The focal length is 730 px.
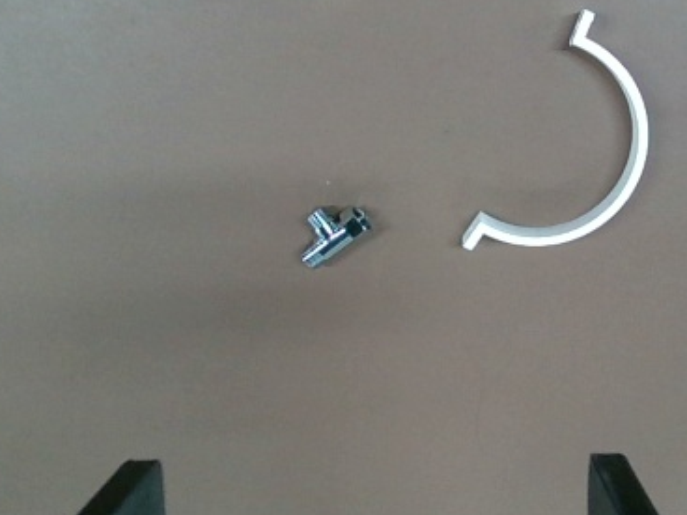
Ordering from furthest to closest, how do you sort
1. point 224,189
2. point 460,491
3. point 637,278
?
point 460,491 > point 224,189 > point 637,278

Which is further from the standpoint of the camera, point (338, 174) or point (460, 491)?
point (460, 491)

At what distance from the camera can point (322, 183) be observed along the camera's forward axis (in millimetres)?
570

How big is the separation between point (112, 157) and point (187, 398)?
0.695 ft

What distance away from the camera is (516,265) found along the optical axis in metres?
0.56

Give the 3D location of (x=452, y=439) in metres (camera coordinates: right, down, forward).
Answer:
(0.093, 0.151, 0.611)

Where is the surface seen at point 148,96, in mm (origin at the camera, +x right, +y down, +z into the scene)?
(-151, -127, 576)

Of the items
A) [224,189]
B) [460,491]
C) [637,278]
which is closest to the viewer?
[637,278]

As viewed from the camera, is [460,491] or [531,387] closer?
[531,387]

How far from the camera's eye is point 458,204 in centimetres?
55.4

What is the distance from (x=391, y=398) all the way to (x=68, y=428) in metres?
0.29

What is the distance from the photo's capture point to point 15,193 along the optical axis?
0.62 metres

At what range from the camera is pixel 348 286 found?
1.935 ft

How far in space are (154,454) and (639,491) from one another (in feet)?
1.95

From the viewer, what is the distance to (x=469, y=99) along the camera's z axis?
530 millimetres

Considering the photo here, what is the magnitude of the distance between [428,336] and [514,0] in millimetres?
270

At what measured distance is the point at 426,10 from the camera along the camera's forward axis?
51.8cm

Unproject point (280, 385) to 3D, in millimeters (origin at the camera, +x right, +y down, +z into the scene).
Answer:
(-50, 106, 626)

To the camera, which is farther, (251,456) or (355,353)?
(251,456)

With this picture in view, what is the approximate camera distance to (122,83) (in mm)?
577

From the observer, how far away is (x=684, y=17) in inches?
19.11

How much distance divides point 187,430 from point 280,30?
0.35 meters

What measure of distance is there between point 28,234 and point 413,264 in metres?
0.32
